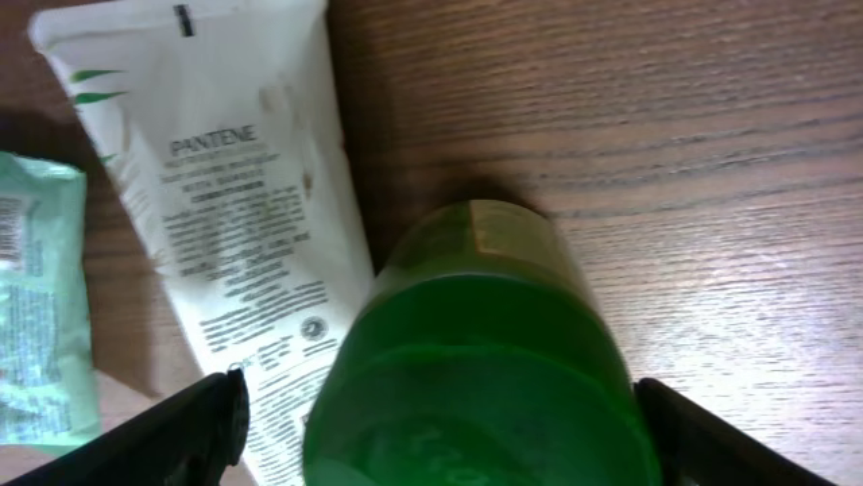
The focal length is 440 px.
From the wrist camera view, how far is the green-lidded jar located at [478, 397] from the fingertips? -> About 0.034 m from the green-lidded jar located at [478, 397].
